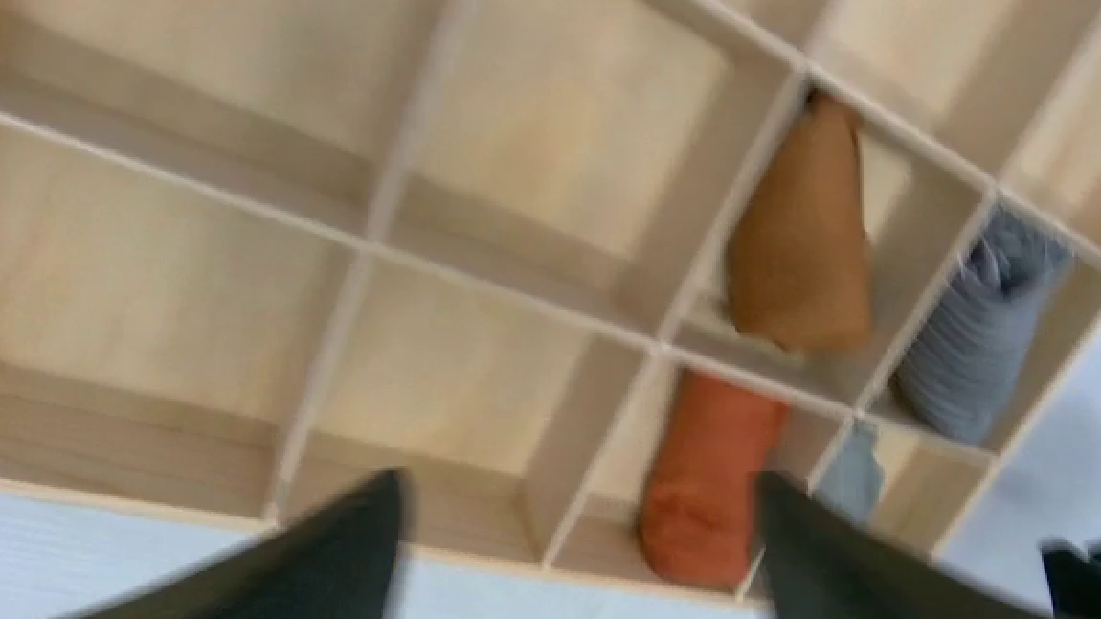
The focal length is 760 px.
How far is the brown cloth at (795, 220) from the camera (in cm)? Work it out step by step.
Physical size ≈ 8.7 cm
Edge pixels: (792, 128), (801, 350)
Size in pixels = √((801 - 792)² + (350 - 128)²) = 222 px
Depth = focal length · physical size / size in pixels = 760 · 8.7 / 222 = 29.8 cm
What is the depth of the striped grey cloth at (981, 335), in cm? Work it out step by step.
Physical size ≈ 9.4 cm
Edge pixels: (929, 423), (1043, 235)
Size in pixels = √((1043 - 929)² + (423 - 235)²) = 220 px
Depth = focal length · physical size / size in pixels = 760 · 9.4 / 220 = 32.5 cm
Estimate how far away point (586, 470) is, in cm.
29.9
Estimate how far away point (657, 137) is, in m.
0.290
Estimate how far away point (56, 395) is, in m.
0.266
